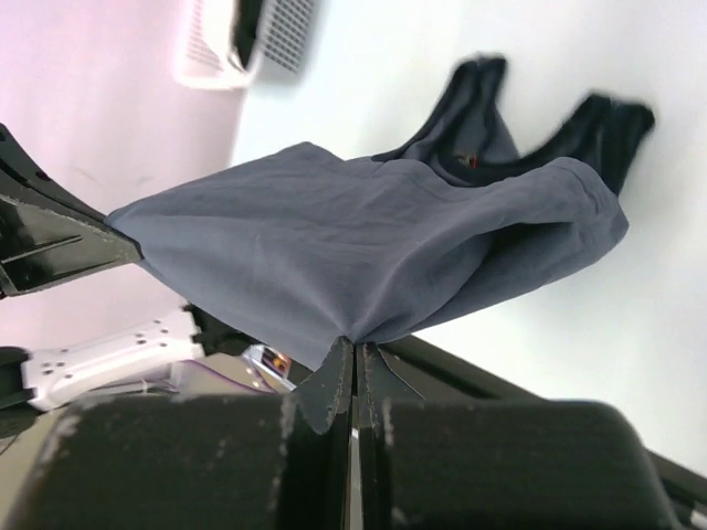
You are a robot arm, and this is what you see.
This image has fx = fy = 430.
Prompt: From where this photo was taken, how far away is the spot at pixel (446, 80)?
A. 0.504 m
B. 0.292 m
C. 0.169 m
D. 0.097 m
Response: A

Prompt: Not the pixel distance, the real one: how far is the spot at pixel (316, 33) from the spot at pixel (37, 260)?
A. 1.101 m
B. 0.254 m
C. 0.529 m
Response: C

Prompt: Tell me the distance from the camera to the spot at pixel (369, 147).
A. 0.057 m
B. 0.584 m
C. 0.268 m
D. 0.123 m
Response: B

Prompt: Say the depth of the spot at pixel (91, 17).
A. 1.045 m
B. 0.211 m
C. 0.360 m
D. 0.613 m
Response: D

Prompt: What distance separates the spot at pixel (66, 253) from the spot at pixel (446, 80)?
A. 0.232 m
B. 0.432 m
Response: B

